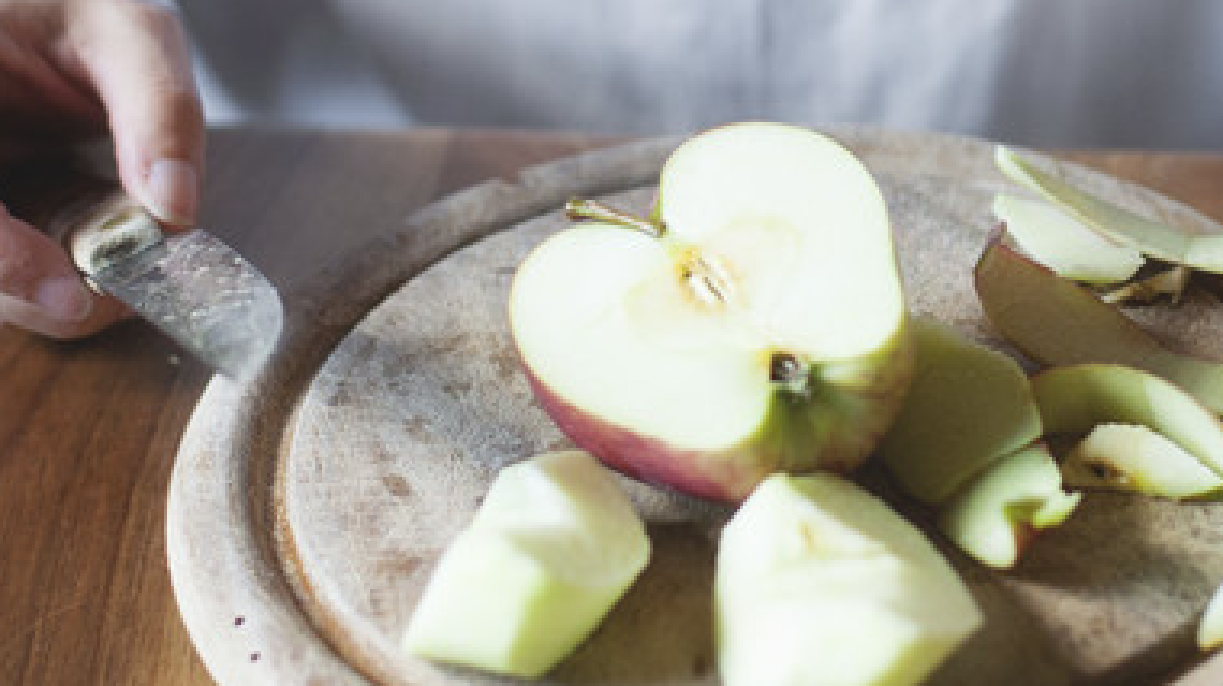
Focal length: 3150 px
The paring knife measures 2.0cm across.
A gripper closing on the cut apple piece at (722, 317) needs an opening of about 7.6cm.
